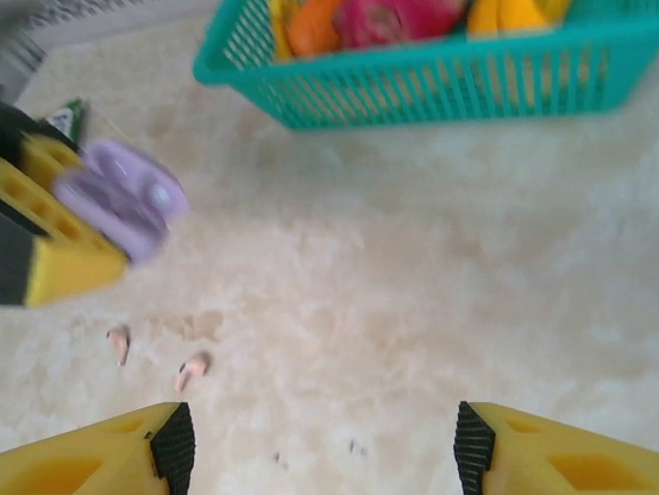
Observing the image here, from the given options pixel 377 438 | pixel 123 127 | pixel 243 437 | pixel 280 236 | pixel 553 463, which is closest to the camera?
pixel 553 463

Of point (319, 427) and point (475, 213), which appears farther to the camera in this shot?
point (475, 213)

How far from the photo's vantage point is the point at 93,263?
7.46 inches

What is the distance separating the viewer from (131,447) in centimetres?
7.0

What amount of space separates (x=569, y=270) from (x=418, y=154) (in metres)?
0.15

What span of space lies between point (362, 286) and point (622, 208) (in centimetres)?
18.0

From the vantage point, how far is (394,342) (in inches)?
12.51

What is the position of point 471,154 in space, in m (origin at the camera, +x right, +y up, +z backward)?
(0.111, 0.073, -0.368)

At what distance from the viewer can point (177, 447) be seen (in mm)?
84

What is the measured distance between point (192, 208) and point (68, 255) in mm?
281

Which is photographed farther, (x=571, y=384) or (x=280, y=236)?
(x=280, y=236)

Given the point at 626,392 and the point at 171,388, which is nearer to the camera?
the point at 626,392

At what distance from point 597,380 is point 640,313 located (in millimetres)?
48

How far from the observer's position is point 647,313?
0.888 ft

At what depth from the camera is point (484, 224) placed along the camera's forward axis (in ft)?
1.10

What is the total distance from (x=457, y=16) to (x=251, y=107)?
22.5 centimetres

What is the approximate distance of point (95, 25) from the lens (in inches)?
27.79

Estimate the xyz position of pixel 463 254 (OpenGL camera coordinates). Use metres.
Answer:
(0.094, -0.005, -0.330)

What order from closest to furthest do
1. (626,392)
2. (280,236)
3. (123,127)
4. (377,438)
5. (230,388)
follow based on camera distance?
(626,392) < (377,438) < (230,388) < (280,236) < (123,127)

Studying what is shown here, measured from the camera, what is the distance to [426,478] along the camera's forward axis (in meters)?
0.27

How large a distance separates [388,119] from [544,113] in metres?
0.12

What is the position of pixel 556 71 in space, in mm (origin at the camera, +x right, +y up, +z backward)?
(142, 110, -294)

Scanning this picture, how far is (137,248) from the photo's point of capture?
0.654 ft
